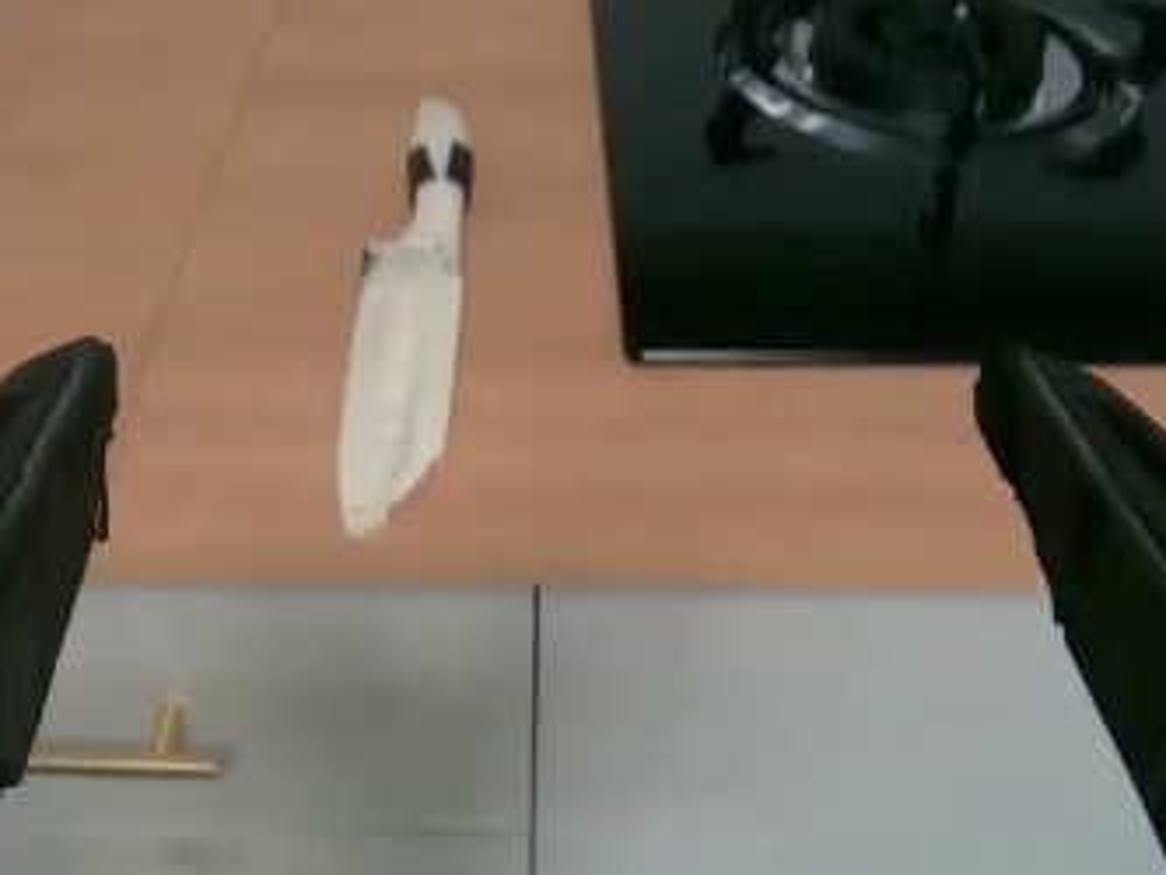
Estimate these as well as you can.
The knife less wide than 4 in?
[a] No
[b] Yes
b
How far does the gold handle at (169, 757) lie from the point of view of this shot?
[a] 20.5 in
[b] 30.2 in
a
